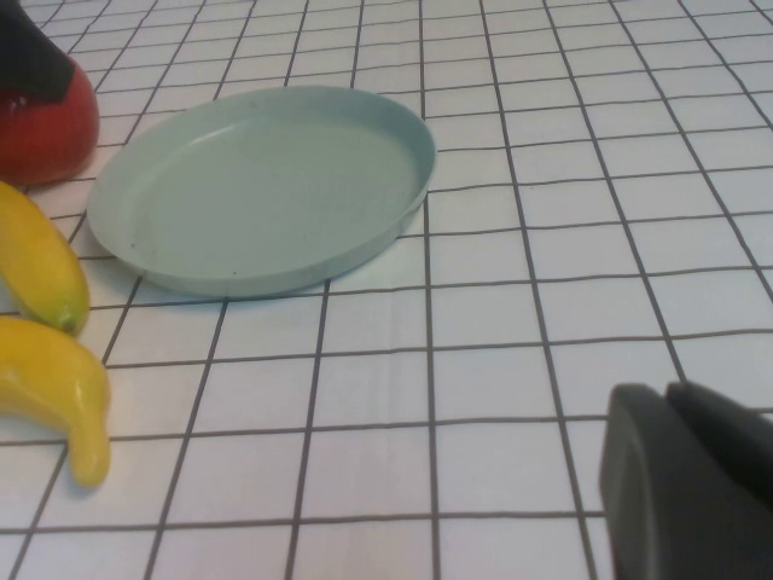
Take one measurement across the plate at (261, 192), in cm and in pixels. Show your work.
Physical span: about 17.7 cm
Opposite edges: (94, 235), (435, 150)
Span in the image = sqrt((435 - 94)^2 + (235 - 150)^2) = 351 px
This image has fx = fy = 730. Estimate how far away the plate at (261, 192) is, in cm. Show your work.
Distance from the camera = focal length * physical span / span in the image = 730 * 17.7 / 351 = 36.8 cm
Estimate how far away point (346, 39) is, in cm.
54.1
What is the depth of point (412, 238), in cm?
35.5
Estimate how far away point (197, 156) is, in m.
0.429
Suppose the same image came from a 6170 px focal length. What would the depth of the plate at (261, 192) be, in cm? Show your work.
Distance from the camera = focal length * physical span / span in the image = 6170 * 17.7 / 351 = 311.1 cm
